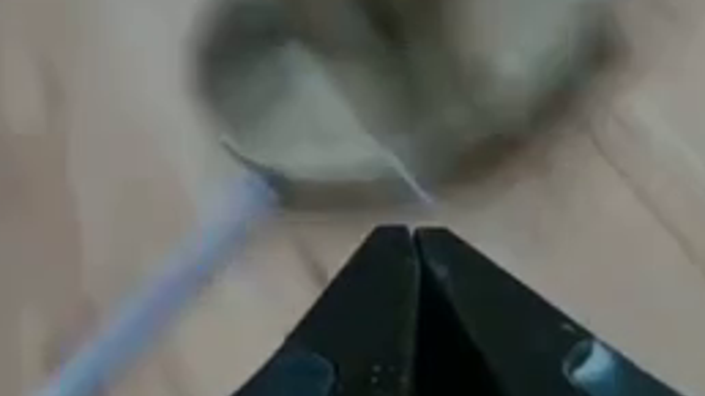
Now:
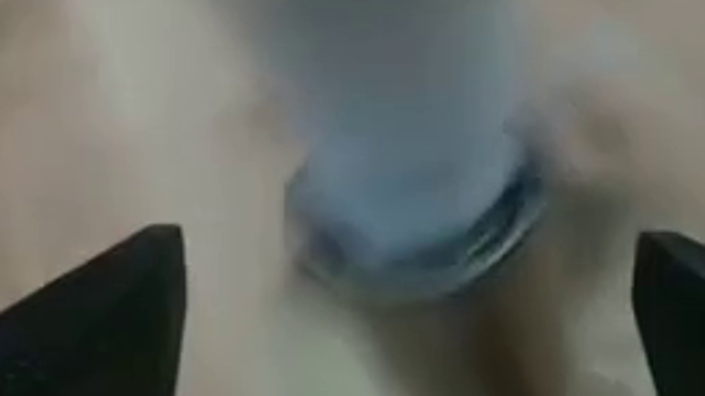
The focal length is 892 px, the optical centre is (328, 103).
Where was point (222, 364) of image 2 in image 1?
[149, 109]
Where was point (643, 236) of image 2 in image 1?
on the gripper
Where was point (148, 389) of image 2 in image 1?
on the gripper
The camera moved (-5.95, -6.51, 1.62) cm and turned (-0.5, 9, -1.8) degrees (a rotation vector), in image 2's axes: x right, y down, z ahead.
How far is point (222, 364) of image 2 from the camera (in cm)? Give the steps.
Match in image 1: (149, 109)
Lens distortion: small
With the camera's turn undone = (149, 109) rotated by (0.5, -9, 1.8) degrees = (-3, 93)
Disparity in y = 93 - 364 = -271 px
Pixels from centre = 93 - 103 = -10 px
Depth = (focal length · move down - pixels from centre · move ahead) / disparity = (892 · (-6.51) - (-10) · 1.62) / (-271) = (-5806.92 - (-16.2)) / (-271) = -5790.72 / (-271) = 21.4 cm
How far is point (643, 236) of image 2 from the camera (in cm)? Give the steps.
Match in image 1: it moves with the camera, so can't triangulate
Depth ≈ 10.8 cm
